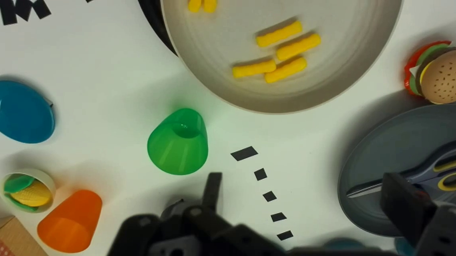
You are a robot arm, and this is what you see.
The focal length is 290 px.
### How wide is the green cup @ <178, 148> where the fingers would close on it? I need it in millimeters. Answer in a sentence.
A gripper closing on the green cup @ <178, 148> needs an opening of about 89 mm.

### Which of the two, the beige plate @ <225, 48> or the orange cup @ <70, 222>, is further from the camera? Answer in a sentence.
Measured from the camera, the farther of the beige plate @ <225, 48> and the orange cup @ <70, 222> is the orange cup.

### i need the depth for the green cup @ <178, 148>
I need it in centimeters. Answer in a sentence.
Measured from the camera, the green cup @ <178, 148> is 38.5 cm away.

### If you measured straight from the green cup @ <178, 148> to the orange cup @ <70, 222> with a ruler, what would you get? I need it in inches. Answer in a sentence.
The real-world distance between the green cup @ <178, 148> and the orange cup @ <70, 222> is approximately 8.2 in.

